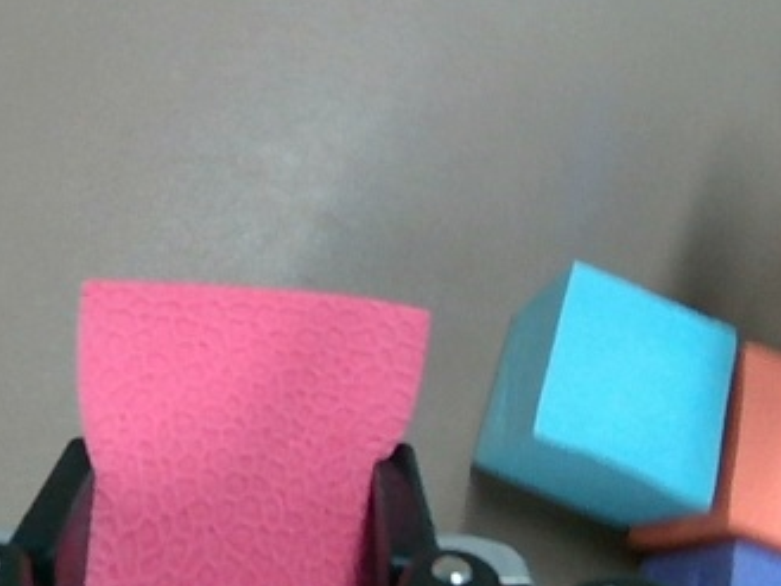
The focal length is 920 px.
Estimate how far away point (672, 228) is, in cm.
38.6
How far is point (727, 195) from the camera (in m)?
0.40
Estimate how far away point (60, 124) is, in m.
0.37
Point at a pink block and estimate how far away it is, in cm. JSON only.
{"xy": [238, 485], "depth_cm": 14.3}
